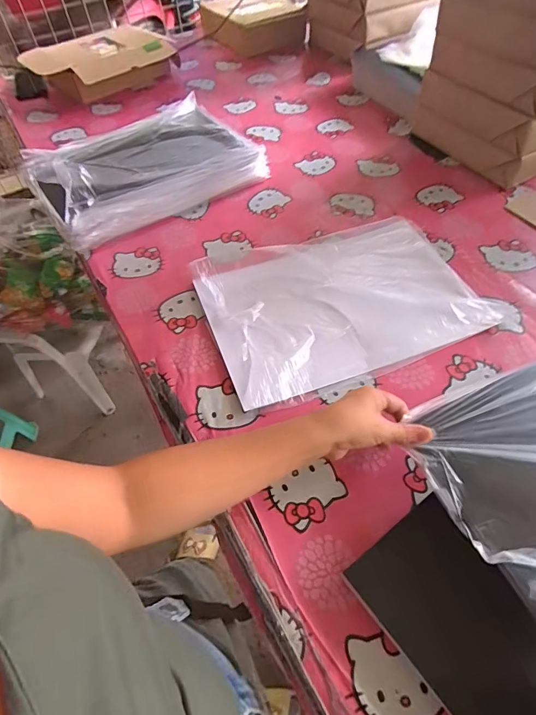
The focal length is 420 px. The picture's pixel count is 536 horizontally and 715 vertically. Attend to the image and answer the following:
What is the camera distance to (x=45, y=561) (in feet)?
0.665

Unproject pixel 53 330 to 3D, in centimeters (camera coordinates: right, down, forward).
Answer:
(-64.2, -8.1, 125.6)

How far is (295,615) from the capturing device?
395mm

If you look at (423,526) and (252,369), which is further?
(252,369)

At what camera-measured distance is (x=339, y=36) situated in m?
1.101

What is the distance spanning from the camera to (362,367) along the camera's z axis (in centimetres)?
56.2

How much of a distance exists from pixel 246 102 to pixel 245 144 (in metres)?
0.279

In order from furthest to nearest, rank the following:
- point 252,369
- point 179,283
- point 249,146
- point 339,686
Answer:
point 249,146, point 179,283, point 252,369, point 339,686

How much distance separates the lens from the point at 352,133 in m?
0.919

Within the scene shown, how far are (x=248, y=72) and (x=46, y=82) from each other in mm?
527

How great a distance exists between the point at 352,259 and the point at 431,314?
0.165m

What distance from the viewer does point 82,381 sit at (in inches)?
53.40

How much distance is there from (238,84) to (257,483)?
41.68 inches

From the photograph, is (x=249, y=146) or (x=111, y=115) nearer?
(x=249, y=146)

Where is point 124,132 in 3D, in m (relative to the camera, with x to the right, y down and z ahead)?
(-0.295, -0.461, 0.863)

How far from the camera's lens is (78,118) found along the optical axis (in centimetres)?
101.4

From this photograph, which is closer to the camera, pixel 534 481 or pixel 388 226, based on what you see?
pixel 534 481

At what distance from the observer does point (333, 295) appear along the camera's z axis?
637 millimetres

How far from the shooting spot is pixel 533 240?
69.8 cm

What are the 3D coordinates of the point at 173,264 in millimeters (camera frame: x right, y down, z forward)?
(-156, -153, 693)

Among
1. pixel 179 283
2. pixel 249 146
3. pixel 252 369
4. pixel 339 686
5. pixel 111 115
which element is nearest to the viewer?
pixel 339 686

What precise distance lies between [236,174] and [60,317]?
2.297 feet

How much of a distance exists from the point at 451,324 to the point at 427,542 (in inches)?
11.83
